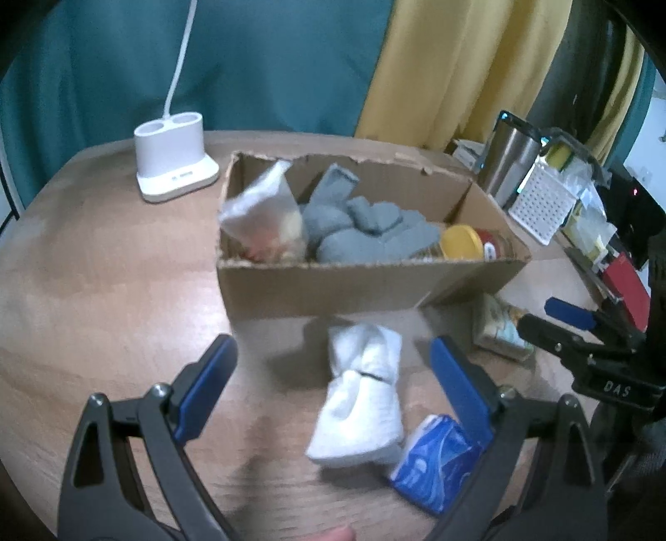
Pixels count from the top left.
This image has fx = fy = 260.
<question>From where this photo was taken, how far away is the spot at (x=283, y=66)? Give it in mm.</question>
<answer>319</answer>
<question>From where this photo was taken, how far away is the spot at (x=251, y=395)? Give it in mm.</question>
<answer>136</answer>
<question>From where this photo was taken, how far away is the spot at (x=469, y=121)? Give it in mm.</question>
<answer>512</answer>
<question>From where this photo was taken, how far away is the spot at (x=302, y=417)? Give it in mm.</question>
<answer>134</answer>
